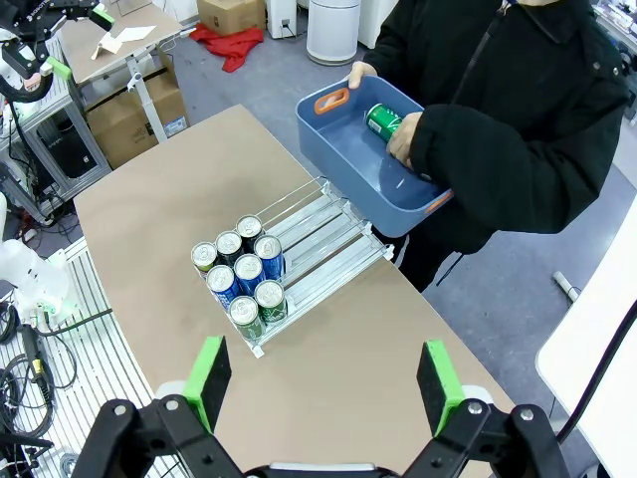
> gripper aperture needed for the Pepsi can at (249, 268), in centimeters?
Best guess: 4.7 centimeters.
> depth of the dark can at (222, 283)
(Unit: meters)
The depth is 0.622 meters.
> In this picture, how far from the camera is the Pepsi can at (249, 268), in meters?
Approximately 0.638 meters.
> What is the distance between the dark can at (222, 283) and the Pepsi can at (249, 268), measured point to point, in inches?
Around 2.2 inches, point to point.
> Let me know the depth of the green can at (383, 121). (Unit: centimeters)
Its depth is about 64.7 centimeters.
